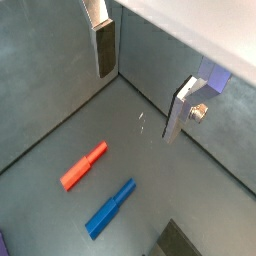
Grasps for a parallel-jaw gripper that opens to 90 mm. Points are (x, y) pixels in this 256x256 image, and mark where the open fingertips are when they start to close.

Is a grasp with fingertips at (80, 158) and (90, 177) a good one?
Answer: Yes

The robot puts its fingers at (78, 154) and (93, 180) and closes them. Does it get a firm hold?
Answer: Yes

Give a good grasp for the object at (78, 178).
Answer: [[81, 158], [92, 175]]

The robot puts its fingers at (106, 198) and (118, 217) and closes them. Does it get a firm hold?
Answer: Yes

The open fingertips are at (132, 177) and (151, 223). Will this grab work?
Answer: No

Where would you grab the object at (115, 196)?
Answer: [[105, 195], [120, 219]]

